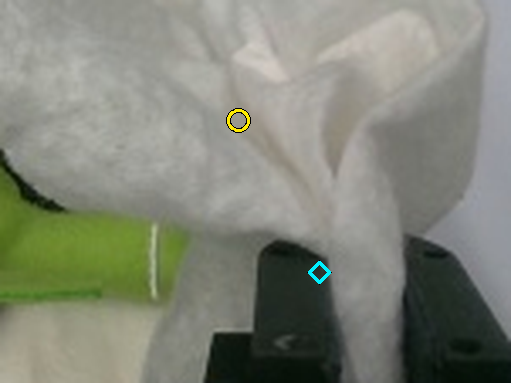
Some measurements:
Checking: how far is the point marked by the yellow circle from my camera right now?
Depth: 10 centimeters.
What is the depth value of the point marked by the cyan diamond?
I'd estimate 9 centimeters.
